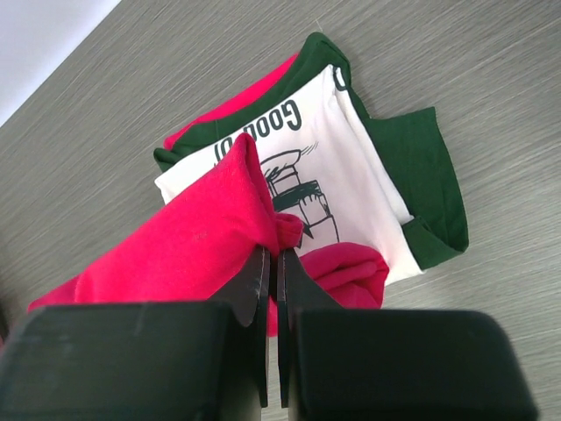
| depth at the dark green t-shirt seen at (421, 175) (cm) | 28.1 |
| point (95, 237) distance from lens (cm) | 50.4 |
| d(point (95, 237), the dark green t-shirt seen at (421, 175)) (cm) | 45.5 |
| point (273, 189) distance from point (189, 277) (cm) | 16.4 |
| camera depth of point (100, 114) (cm) | 48.7 |
| point (189, 277) z distance from camera (cm) | 16.2 |
